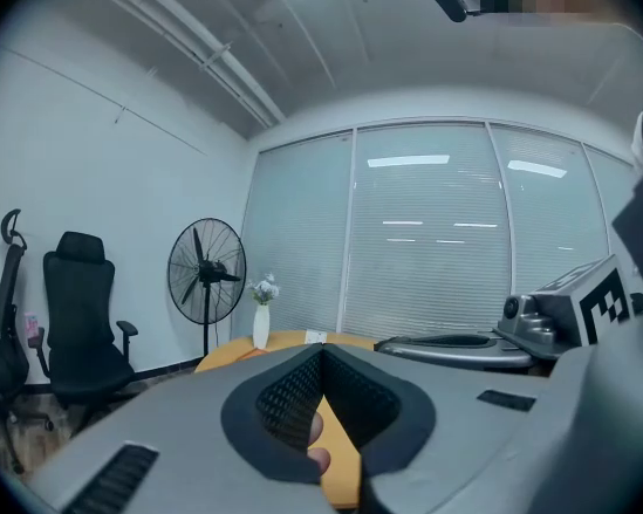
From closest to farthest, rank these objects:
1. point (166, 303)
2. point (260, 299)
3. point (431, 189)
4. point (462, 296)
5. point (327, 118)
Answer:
point (260, 299), point (462, 296), point (431, 189), point (166, 303), point (327, 118)

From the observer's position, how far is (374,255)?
44.91 inches

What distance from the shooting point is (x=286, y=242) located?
4.770 feet

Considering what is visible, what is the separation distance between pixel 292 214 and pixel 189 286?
1009mm

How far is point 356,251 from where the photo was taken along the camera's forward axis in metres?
1.195

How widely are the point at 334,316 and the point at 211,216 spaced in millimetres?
1530

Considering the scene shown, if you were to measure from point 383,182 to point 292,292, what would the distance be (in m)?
1.079

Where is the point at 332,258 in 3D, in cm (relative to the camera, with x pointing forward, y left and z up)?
(126.6, -7.5, -0.9)

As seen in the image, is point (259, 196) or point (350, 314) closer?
point (350, 314)

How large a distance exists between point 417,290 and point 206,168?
213.5 cm

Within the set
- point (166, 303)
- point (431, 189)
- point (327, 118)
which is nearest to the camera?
point (431, 189)

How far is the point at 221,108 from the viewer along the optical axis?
4.920 feet

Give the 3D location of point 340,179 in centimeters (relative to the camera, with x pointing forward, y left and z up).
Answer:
(132.4, -14.6, 61.3)

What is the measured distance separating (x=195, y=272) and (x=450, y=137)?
2.183 metres

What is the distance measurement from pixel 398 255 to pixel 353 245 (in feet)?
1.038

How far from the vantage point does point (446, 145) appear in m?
0.994

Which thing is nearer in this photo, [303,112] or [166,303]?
[166,303]

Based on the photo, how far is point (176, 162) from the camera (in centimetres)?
121.8

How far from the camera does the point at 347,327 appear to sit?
1148 mm

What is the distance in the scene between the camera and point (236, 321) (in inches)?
62.88

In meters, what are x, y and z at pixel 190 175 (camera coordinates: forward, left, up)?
(1.363, 1.242, 0.767)

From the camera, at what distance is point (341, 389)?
3.15 inches

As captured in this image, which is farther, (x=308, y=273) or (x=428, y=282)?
(x=308, y=273)
